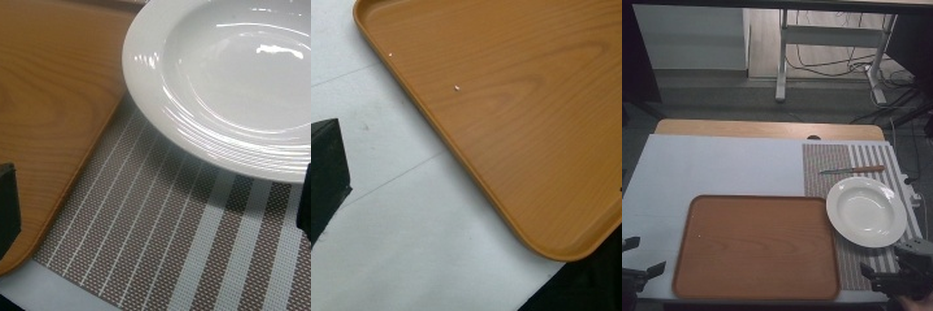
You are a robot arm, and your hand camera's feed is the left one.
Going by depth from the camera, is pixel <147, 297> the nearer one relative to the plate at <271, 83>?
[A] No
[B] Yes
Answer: B
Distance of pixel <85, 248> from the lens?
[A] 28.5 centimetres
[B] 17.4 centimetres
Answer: B
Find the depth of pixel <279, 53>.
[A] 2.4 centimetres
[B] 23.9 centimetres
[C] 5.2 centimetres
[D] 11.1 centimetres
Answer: B
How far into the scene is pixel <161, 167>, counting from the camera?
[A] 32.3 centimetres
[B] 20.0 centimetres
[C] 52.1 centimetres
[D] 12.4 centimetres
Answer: B
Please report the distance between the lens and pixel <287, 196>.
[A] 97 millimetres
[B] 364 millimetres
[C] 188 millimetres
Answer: C
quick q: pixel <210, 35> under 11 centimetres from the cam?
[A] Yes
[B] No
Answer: B
